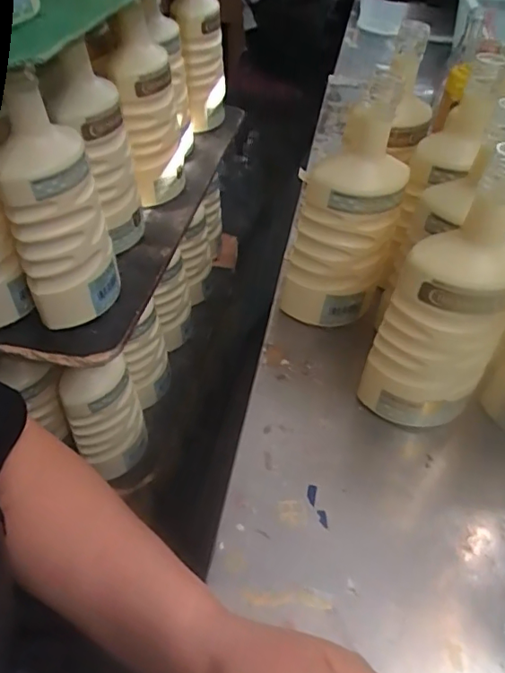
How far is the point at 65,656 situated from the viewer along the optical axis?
35.7cm

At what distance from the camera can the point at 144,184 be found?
654mm

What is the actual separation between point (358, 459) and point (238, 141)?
3.416ft

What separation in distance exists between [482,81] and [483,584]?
0.426 metres

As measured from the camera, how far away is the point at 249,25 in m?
1.245

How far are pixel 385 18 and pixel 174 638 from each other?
3.584ft

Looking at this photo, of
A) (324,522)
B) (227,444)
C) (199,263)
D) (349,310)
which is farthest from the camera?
(227,444)

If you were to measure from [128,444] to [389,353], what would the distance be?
0.403 metres

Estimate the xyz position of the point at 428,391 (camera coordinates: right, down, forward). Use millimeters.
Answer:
(152, 47, 465)

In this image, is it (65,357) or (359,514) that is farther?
(65,357)

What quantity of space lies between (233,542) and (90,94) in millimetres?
417

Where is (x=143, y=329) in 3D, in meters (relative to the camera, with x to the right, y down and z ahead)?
(-0.146, -0.010, 0.715)

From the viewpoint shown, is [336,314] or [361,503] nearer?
[361,503]

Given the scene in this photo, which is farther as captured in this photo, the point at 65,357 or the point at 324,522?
the point at 65,357

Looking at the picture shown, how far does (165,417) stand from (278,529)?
421 millimetres

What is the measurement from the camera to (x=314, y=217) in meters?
0.501

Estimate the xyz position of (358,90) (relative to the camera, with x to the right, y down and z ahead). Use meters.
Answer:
(0.186, -0.433, 0.941)

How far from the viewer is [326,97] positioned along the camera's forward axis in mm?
911

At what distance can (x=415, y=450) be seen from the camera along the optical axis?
1.619 feet

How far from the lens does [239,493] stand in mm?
447

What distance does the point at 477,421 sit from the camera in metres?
0.534

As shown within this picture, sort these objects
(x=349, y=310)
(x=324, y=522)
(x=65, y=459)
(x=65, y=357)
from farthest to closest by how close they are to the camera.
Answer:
1. (x=349, y=310)
2. (x=65, y=357)
3. (x=324, y=522)
4. (x=65, y=459)

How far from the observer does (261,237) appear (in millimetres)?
1477
